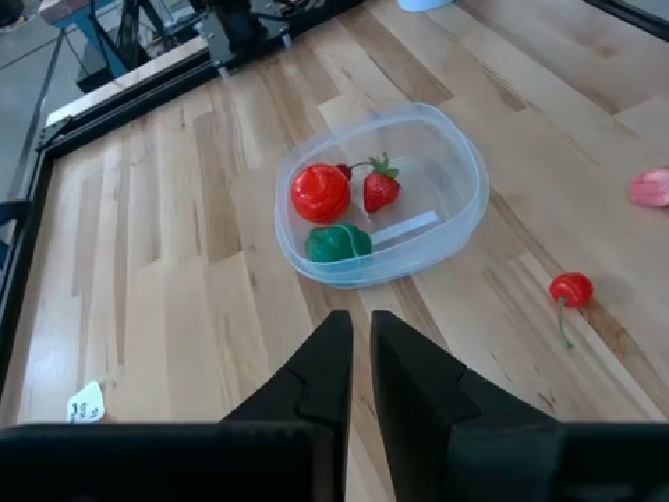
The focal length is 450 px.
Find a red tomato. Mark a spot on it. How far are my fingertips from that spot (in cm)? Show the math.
Where the fingertips would meet: at (368, 334), depth ≈ 11.0 cm
Red tomato: at (321, 190), depth ≈ 39.6 cm
Ahead = object depth - fingertip depth = 39.6 - 11.0 = 28.6 cm
Right of the fingertips ≈ -1.5 cm
Down from the fingertips ≈ -7.6 cm
Straight-line distance = sqrt(ahead^2 + right^2 + down^2) = sqrt(28.6^2 + (-1.5)^2 + (-7.6)^2) = 29.6 cm
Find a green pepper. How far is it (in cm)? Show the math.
Location: (337, 243)
Edge pixels: (305, 248), (368, 236)
Span in pixels = sqrt((368 - 305)^2 + (248 - 236)^2) = 64 px
True span ≈ 5.2 cm
Distance = focal length * true span / span in pixels = 450 * 5.2 / 64 = 36.6 cm
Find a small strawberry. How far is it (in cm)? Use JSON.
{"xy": [381, 183], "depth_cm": 39.5}
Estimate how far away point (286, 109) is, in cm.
56.3
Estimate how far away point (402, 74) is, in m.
0.525
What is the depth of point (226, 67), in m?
0.666
